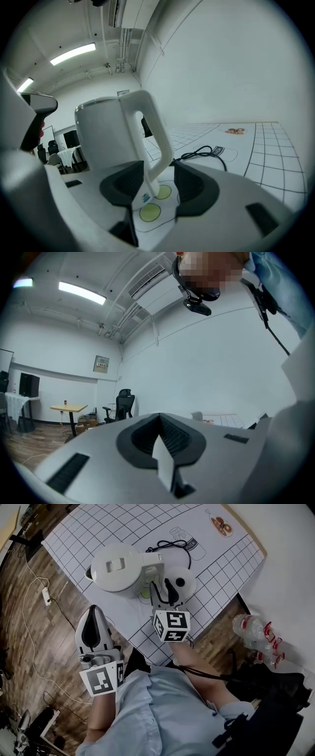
Q1. How far does the spot at pixel x=218, y=131 lie from the point of view of this shot?
A1. 42.6 centimeters

Q2. What's farther from the viewpoint: the spot at pixel x=190, y=81 or the spot at pixel x=163, y=57?
A2. The spot at pixel x=163, y=57

Q3. The spot at pixel x=171, y=130 and the spot at pixel x=175, y=94: which is further from the camera?
A3. The spot at pixel x=175, y=94

Q4. How far away does the spot at pixel x=188, y=160 sit from the point where this was shot?
A4. 25.2 centimeters

